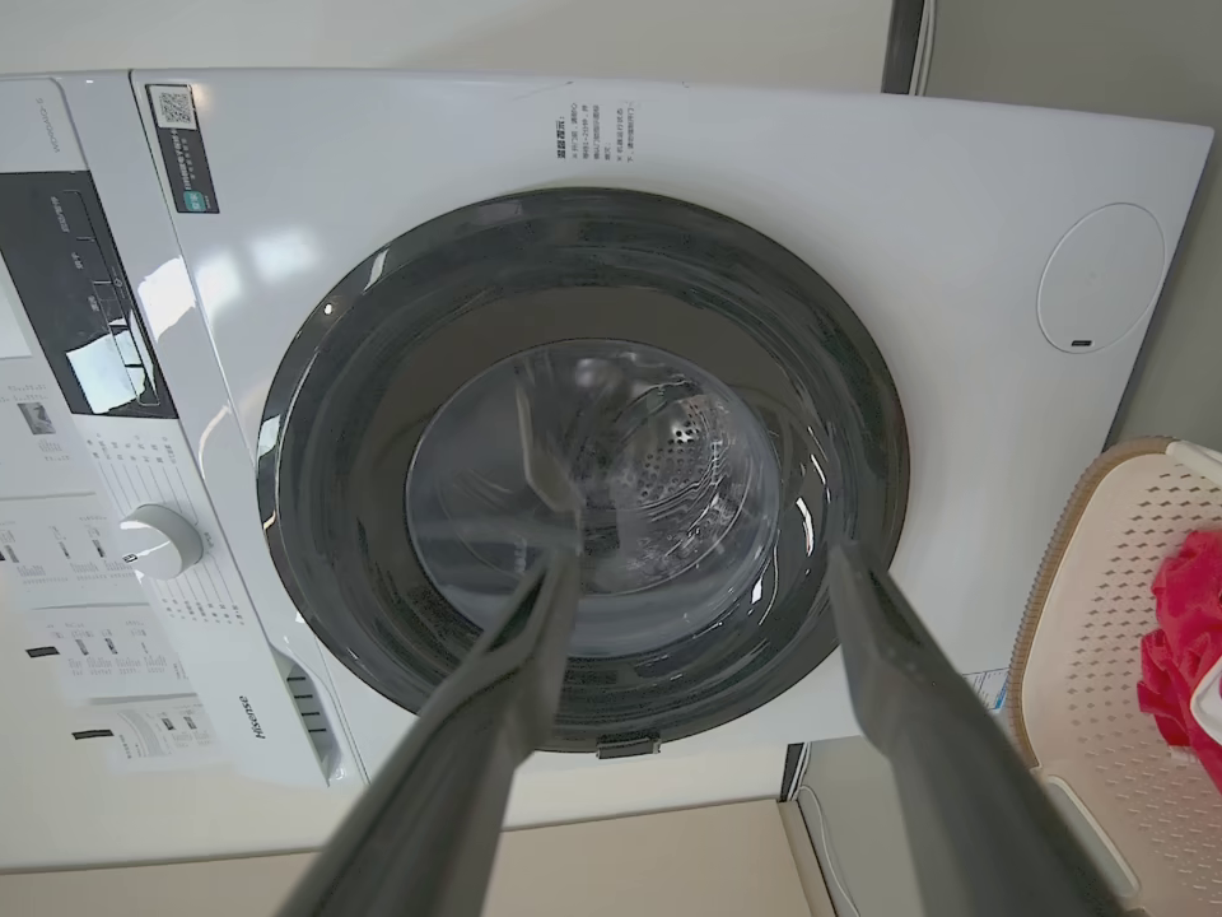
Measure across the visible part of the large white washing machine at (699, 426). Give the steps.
Real size: about 86.9 cm
Edges: (78, 426), (1108, 426)
Size in the image = 1108 - 78 = 1030 px
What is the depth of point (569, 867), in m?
1.63
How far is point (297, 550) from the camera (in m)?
0.48
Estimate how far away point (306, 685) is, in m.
0.60
